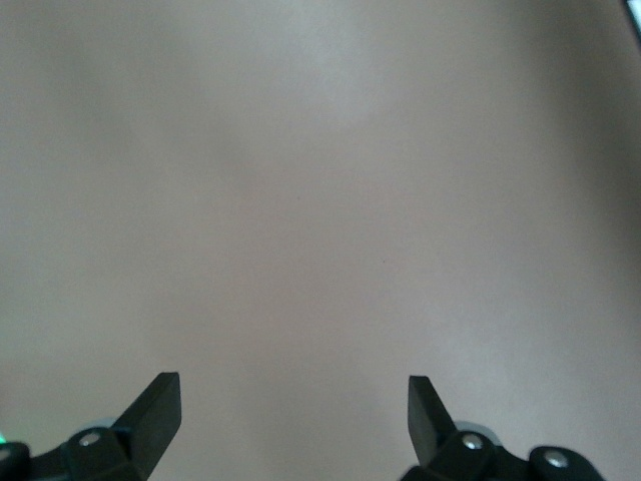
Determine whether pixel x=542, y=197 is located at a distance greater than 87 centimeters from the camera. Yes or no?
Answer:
No.
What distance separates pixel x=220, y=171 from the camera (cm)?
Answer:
46.3 centimeters.
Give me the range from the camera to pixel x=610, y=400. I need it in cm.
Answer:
46.6 centimeters.
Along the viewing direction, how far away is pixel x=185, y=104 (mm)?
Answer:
458 millimeters.
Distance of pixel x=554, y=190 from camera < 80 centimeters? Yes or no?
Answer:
Yes.
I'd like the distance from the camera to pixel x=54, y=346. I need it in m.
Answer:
0.494 meters.
